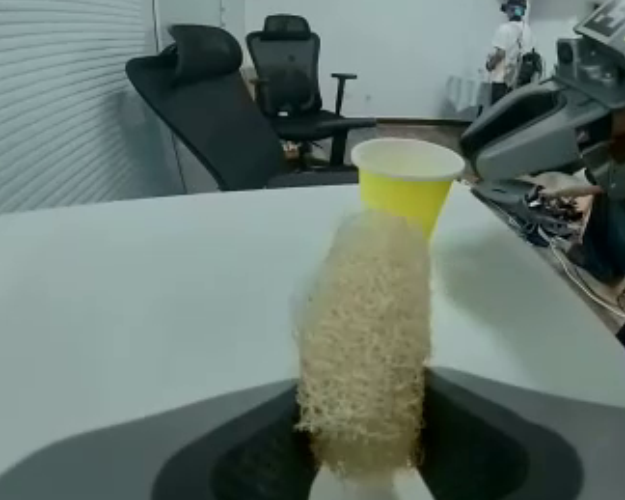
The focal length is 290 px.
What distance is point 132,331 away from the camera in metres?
0.172

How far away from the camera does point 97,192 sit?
24.50 inches

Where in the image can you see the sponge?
(367, 336)

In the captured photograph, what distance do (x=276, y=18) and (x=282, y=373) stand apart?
83.47 inches

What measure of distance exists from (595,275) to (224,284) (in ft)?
5.528

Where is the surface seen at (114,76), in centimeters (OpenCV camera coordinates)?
(-54.0, -44.2, 63.5)

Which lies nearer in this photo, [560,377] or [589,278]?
[560,377]

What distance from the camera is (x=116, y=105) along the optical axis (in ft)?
2.187

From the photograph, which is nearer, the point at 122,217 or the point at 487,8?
the point at 122,217

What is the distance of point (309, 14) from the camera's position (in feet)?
8.121

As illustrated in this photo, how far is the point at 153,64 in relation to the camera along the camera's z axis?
666mm

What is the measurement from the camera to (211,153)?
78.7cm

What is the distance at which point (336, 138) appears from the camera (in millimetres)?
1100

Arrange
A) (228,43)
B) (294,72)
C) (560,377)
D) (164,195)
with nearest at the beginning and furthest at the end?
(560,377), (228,43), (164,195), (294,72)

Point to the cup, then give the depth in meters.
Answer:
(407,184), 0.161 meters

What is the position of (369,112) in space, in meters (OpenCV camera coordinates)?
(0.649, -1.631, 3.179)

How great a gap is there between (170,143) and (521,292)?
1203 millimetres

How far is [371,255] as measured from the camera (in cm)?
10.2

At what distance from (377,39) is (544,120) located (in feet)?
11.159
